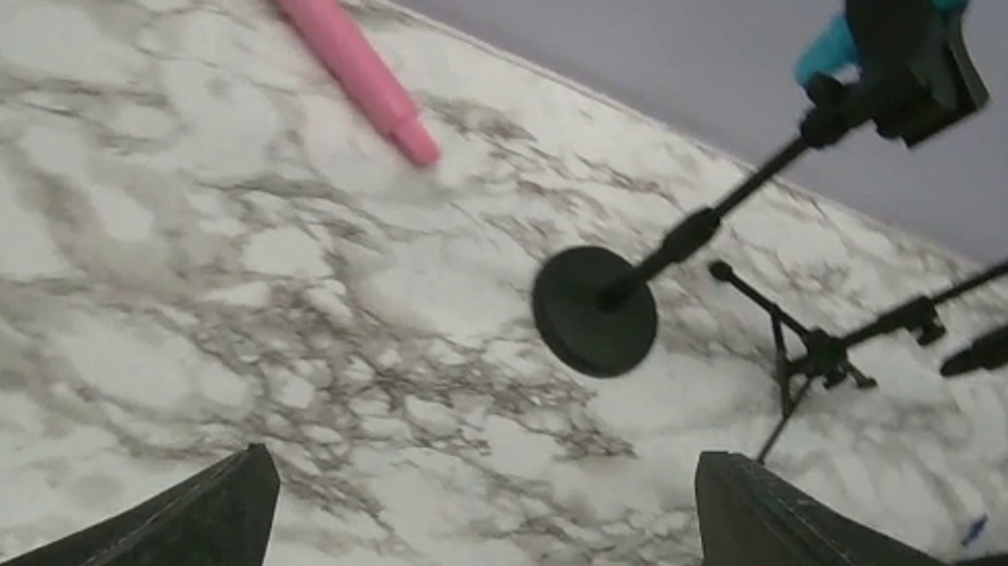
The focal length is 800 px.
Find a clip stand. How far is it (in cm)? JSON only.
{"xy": [917, 86], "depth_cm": 35.3}
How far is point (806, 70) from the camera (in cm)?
42.8
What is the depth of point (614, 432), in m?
0.61
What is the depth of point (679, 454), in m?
0.63
